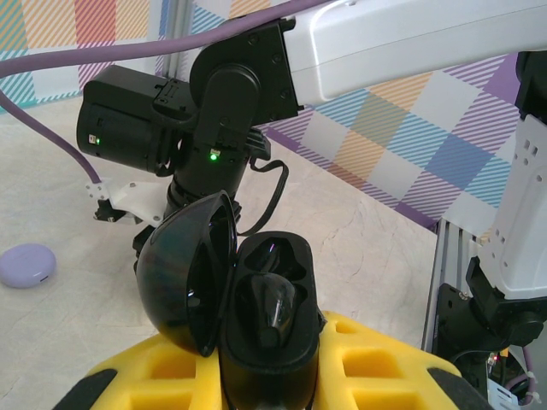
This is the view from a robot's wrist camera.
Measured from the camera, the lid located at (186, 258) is 6.4 centimetres away.
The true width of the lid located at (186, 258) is 2.0 centimetres.
